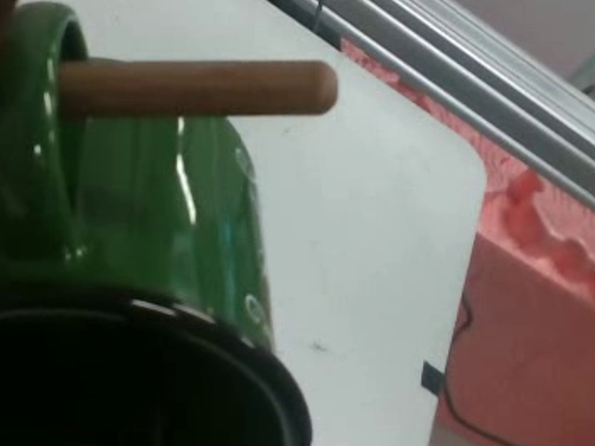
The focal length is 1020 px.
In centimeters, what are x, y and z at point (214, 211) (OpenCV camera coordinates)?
(-1.6, -0.2, 19.5)

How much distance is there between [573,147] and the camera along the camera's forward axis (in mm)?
985

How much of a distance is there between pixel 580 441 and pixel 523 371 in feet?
0.483

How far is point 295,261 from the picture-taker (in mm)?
589

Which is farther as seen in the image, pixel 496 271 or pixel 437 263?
pixel 496 271

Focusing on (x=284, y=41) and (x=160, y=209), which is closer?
(x=160, y=209)

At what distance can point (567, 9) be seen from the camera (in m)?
1.117

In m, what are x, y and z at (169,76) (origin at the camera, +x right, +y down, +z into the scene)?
(-0.020, -0.023, 0.156)

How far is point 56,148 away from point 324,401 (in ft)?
1.322

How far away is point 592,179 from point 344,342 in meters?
0.512

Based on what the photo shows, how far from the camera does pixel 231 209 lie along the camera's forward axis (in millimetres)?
202

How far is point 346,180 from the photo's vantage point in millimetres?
652

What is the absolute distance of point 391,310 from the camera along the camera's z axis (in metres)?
0.609

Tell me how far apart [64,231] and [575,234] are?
104.6cm

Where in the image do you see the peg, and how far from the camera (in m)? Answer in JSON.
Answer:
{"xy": [199, 88], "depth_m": 0.154}

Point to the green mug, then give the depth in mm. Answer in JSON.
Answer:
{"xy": [166, 216], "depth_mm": 184}

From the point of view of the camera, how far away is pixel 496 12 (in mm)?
1136

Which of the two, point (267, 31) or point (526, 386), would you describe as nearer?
point (267, 31)

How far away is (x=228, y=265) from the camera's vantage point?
0.622 feet
